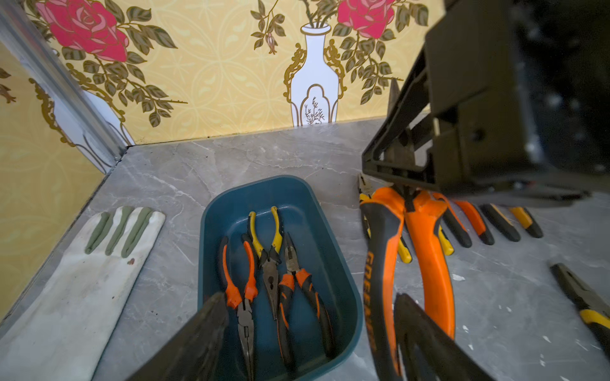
whats the distance to the dark teal storage box at column 287, row 192 from the gripper fingers
A. 165 millimetres B. 275 millimetres C. 99 millimetres
Answer:
B. 275 millimetres
Would you say the orange-handled pliers at column 240, row 303 is left or right of the gripper?
A. left B. right
Answer:
A. left
How far does the arm still need to advance before the fingertips are even with the orange-handled pliers at column 240, row 303?
A. 52 millimetres B. 112 millimetres
Answer:
B. 112 millimetres
